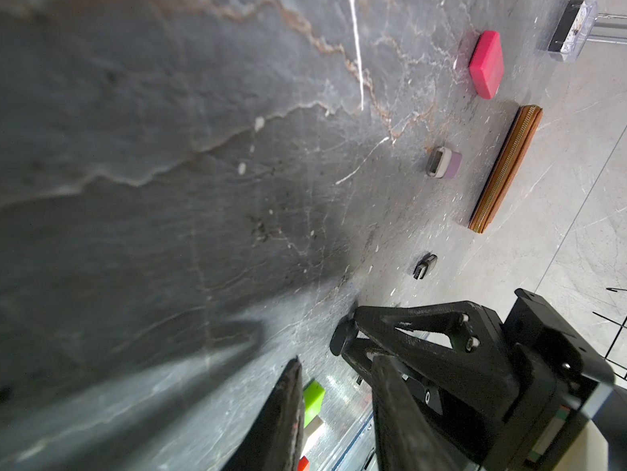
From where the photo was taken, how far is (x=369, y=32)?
0.070 metres

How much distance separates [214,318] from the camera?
0.074 m

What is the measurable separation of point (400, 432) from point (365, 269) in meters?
0.084

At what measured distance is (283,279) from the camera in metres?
0.090

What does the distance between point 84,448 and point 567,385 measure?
16.0 cm

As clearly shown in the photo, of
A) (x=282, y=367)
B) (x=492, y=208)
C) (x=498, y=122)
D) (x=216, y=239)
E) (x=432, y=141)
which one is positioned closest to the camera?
(x=216, y=239)

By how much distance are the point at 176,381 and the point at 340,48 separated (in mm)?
89

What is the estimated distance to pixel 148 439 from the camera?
0.249 ft

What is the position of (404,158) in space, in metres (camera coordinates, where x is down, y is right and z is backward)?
(-0.034, 0.044, -0.122)

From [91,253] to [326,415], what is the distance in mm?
211

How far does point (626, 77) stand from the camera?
516mm

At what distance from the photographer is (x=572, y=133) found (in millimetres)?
579

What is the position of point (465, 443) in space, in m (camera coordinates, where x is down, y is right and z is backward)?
(0.094, 0.074, -0.128)

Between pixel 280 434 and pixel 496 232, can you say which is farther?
pixel 496 232

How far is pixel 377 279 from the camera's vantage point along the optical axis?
0.553 ft

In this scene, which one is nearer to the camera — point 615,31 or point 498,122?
point 498,122

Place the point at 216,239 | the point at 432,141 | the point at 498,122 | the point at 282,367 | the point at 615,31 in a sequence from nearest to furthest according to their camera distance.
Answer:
the point at 216,239
the point at 282,367
the point at 432,141
the point at 498,122
the point at 615,31

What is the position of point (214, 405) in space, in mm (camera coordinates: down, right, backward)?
(50, -31, -91)

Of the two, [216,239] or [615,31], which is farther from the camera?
[615,31]

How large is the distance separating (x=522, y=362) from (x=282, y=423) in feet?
0.355

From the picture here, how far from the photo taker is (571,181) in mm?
585

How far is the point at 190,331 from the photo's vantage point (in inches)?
2.75

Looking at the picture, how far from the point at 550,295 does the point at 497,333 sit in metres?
0.695
